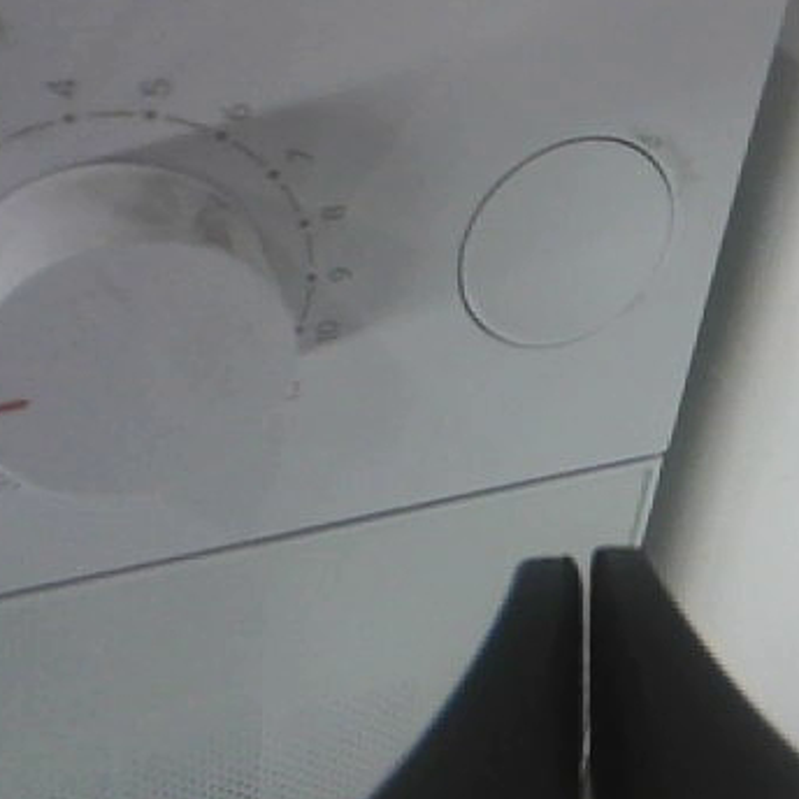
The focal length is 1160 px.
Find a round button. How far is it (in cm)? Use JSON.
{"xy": [565, 240], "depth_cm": 16.9}
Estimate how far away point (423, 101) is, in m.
0.147
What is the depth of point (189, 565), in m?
0.171
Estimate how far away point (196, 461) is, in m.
0.141
